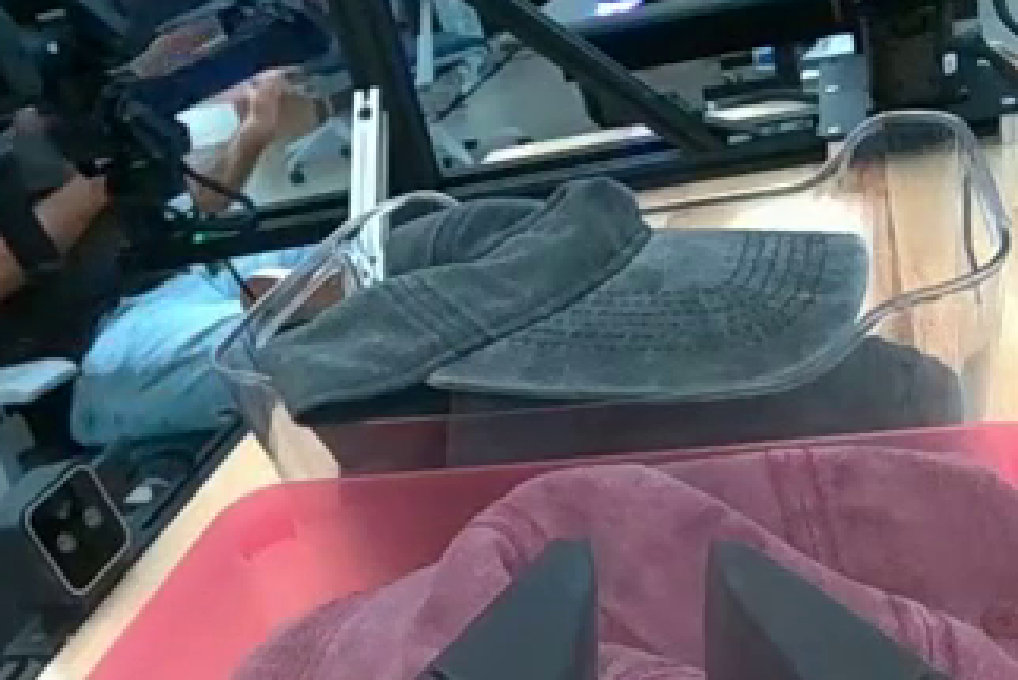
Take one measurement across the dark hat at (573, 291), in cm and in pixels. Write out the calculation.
Real size ≈ 16.9 cm
Opposite edges: (336, 303), (867, 277)
Apparent size = √((867 − 336)² + (303 − 277)²) = 532 px
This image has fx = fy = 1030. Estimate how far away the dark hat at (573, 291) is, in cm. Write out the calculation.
Depth = focal length × real size ÷ apparent size = 1030 × 16.9 ÷ 532 = 32.7 cm
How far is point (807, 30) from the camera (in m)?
1.02
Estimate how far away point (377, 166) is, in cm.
72.7
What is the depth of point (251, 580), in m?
0.33
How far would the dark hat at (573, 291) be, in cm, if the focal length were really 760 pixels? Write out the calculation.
Depth = focal length × real size ÷ apparent size = 760 × 16.9 ÷ 532 = 24.1 cm
